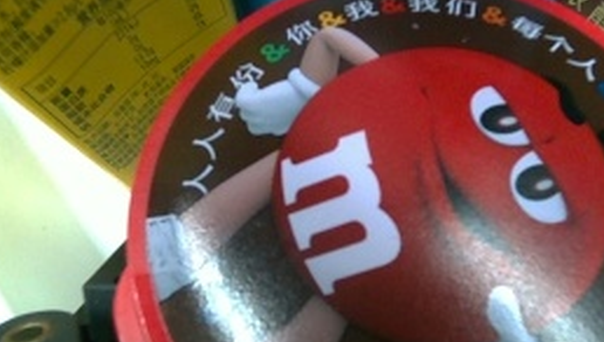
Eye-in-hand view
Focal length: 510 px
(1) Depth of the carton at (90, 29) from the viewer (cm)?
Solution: 8.3 cm.
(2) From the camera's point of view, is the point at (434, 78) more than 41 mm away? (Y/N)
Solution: Y.
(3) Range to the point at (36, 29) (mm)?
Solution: 76 mm.
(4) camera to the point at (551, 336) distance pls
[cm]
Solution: 5.9 cm.
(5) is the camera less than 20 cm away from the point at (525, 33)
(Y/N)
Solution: Y.
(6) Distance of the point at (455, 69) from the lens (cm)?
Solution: 7.5 cm.
